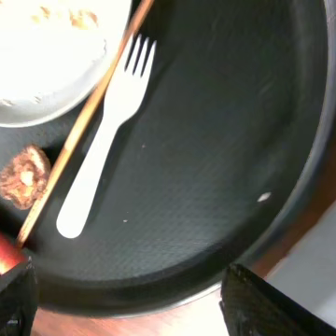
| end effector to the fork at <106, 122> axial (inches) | 5 |
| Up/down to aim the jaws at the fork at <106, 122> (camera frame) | up |
